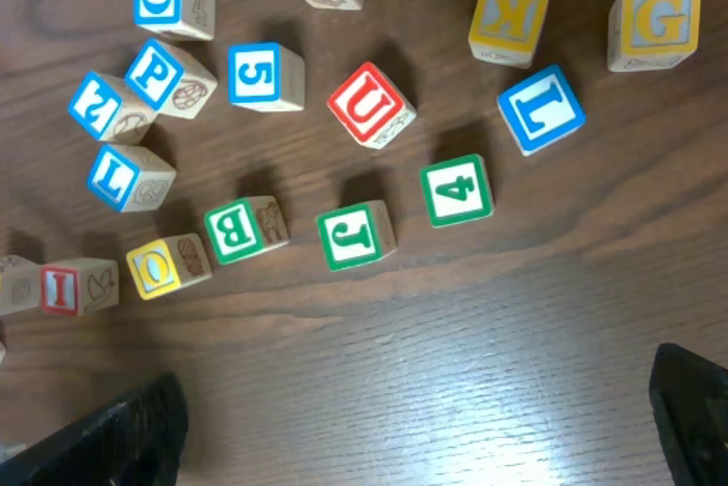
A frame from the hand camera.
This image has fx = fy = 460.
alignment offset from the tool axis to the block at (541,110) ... right 2.4 inches, up 1.4 inches
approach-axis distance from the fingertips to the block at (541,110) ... 5.4 inches
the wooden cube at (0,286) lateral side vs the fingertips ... left
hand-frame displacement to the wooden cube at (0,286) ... left 10.3 inches, down 3.3 inches, forward 7.0 inches
